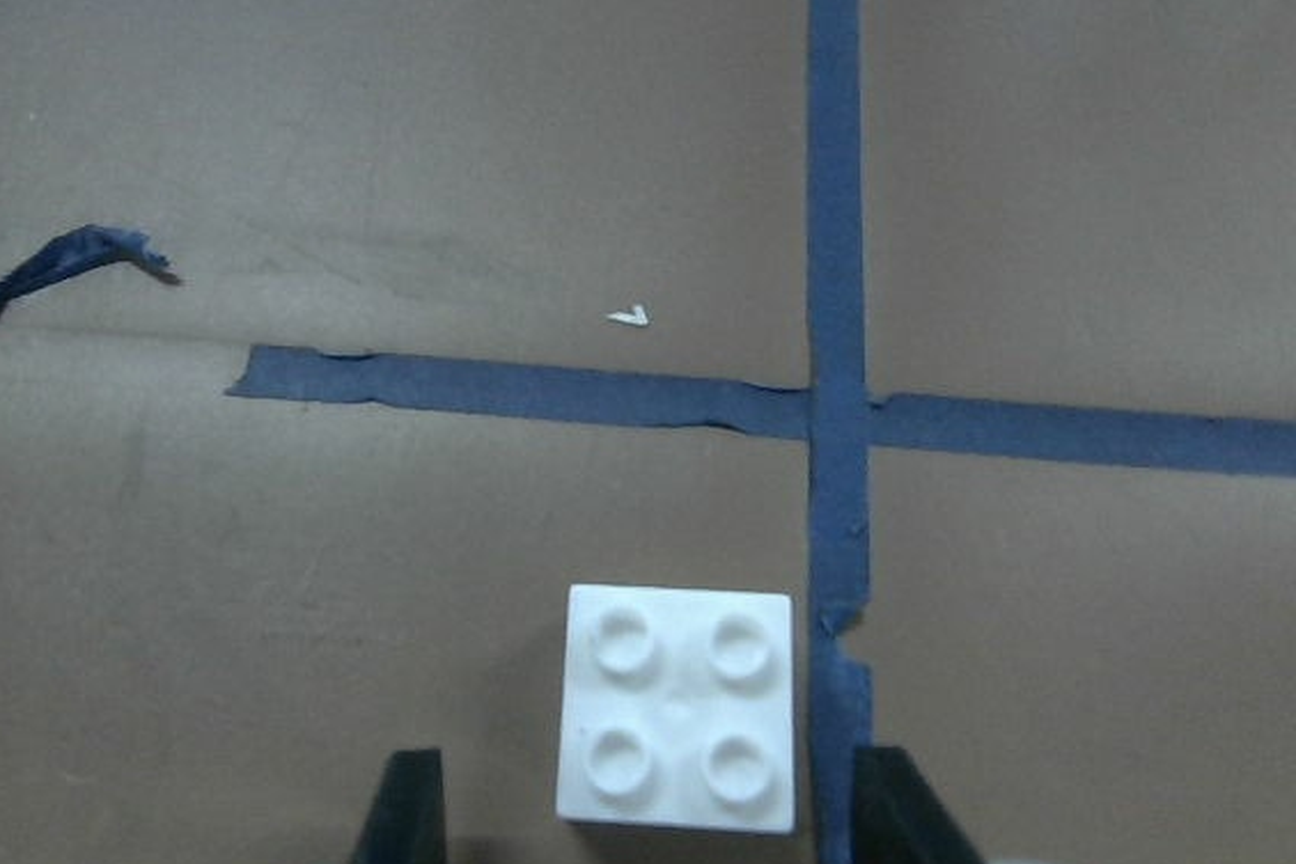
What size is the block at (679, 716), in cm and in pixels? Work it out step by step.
Real size ≈ 3.1 cm
Edges: (673, 826), (688, 591)
Size in the image = √((688 − 673)² + (826 − 591)²) = 235 px
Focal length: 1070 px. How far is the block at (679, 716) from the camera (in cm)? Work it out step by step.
Depth = focal length × real size / size in the image = 1070 × 3.1 / 235 = 14.1 cm
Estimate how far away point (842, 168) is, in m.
0.20
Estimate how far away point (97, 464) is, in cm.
18.3
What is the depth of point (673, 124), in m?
0.20
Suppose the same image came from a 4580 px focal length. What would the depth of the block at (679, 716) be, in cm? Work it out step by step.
Depth = focal length × real size / size in the image = 4580 × 3.1 / 235 = 60.4 cm
